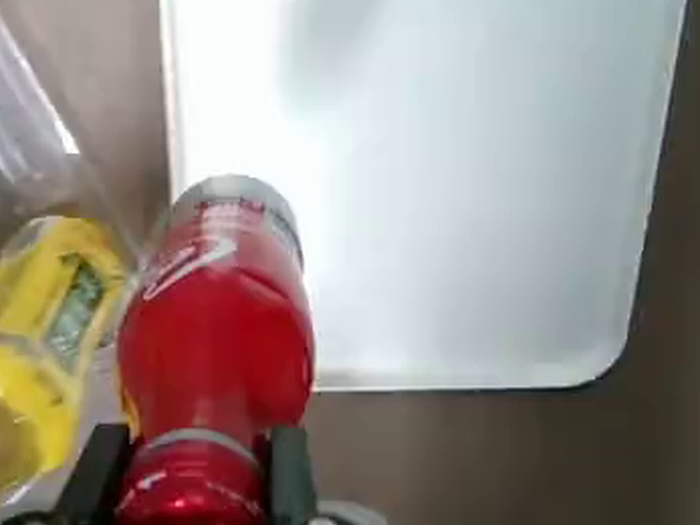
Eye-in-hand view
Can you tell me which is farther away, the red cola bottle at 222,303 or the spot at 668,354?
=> spot at 668,354
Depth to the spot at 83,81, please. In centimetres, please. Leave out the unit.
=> 40.4
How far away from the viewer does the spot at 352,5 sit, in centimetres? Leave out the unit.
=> 40.1
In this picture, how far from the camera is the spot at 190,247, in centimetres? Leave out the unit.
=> 20.0
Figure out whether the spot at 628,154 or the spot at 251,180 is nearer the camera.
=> spot at 251,180
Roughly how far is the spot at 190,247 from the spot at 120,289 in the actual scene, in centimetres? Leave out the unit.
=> 24.2
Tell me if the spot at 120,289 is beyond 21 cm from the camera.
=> yes
